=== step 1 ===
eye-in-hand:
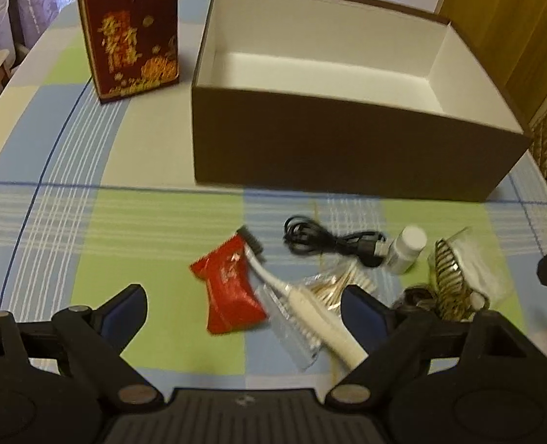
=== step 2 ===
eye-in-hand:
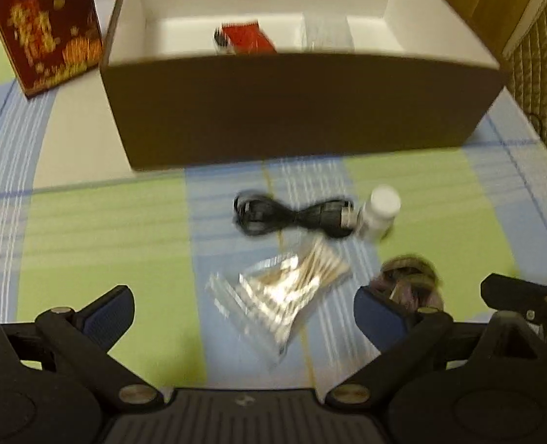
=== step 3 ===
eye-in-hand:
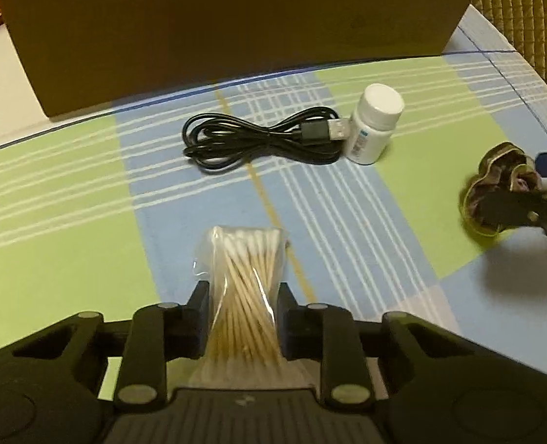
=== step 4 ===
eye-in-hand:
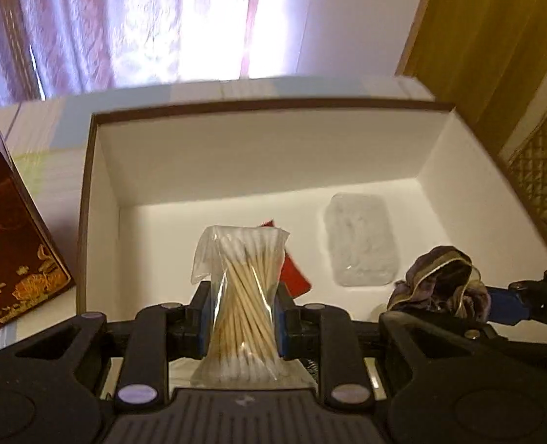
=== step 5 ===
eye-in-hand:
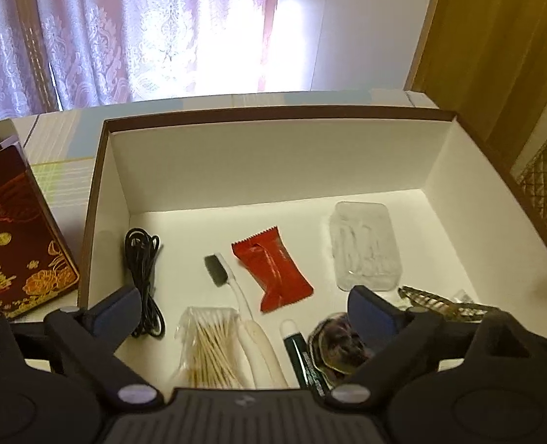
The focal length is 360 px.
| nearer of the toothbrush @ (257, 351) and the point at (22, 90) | the toothbrush @ (257, 351) |
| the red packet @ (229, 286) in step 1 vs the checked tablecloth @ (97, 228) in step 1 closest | the red packet |
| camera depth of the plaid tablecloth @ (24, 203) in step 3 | 0.18 metres |
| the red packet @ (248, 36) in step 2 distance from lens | 0.38 metres |
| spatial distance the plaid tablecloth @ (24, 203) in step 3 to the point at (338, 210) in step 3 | 0.19 metres |
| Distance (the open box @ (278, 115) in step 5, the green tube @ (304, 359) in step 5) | 0.20 metres |
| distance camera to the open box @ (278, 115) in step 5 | 0.30 metres |
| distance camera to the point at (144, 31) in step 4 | 1.17 metres |
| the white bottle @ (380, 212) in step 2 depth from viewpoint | 0.26 metres |
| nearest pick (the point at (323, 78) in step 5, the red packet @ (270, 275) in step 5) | the red packet @ (270, 275) in step 5 |
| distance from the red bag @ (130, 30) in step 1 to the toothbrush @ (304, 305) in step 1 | 0.33 metres |
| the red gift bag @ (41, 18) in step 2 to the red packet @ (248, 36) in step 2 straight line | 0.23 metres |
